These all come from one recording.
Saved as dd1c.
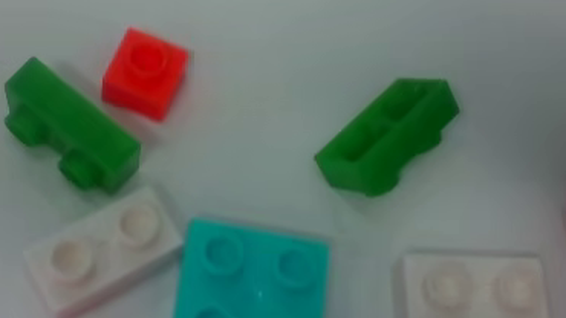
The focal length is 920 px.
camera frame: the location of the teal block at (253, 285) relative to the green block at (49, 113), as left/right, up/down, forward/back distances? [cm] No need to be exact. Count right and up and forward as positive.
[4, -4, 0]

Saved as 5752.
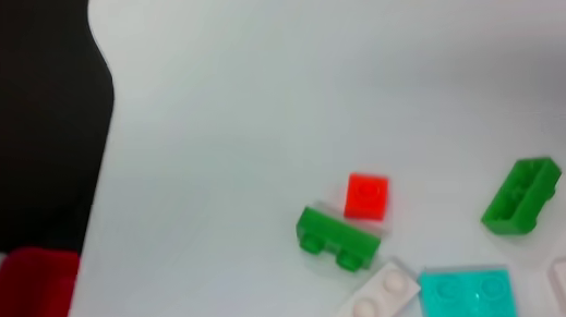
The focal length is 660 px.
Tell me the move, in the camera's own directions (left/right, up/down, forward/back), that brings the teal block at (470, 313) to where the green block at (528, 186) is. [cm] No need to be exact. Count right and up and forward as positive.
[3, 5, 1]

